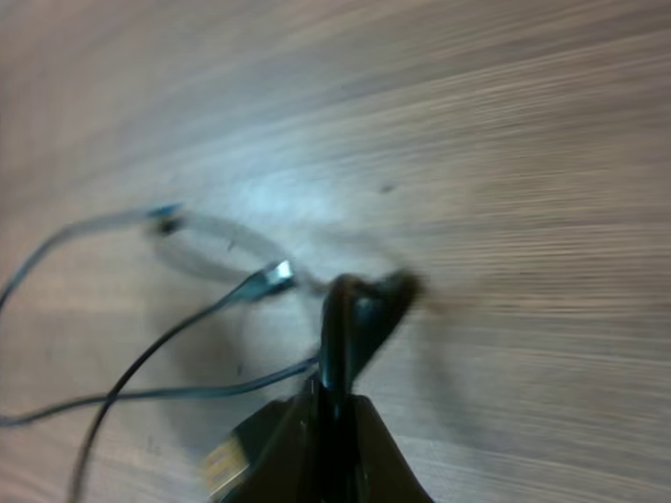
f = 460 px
**How much further from the lens than the spot at pixel column 330, row 266 is the spot at pixel column 197, row 148, in m?**
0.069m

**distance camera the spot at pixel column 515, row 141
[m]**
0.268m

**Given the spot at pixel column 39, row 97 and the spot at pixel column 594, row 445, return the one farther from the camera.**
the spot at pixel column 39, row 97

**Camera-wise, the spot at pixel column 193, row 421 or the spot at pixel column 530, row 183, which is closer?**
the spot at pixel column 530, row 183

